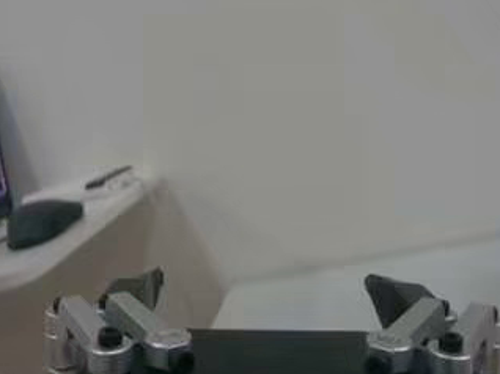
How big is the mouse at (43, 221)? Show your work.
Physical span ≈ 8.5 cm
Endpoints: (8, 230), (82, 212)
Apparent span = √((82 − 8)² + (230 − 212)²) = 76 px
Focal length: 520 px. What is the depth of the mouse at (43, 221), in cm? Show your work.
Distance = focal length × physical span ÷ apparent span = 520 × 8.5 ÷ 76 = 58.2 cm
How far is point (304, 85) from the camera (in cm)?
74.3
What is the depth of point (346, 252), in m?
0.77
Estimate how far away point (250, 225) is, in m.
0.80
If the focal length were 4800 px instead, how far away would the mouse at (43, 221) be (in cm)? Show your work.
Distance = focal length × physical span ÷ apparent span = 4800 × 8.5 ÷ 76 = 536.8 cm
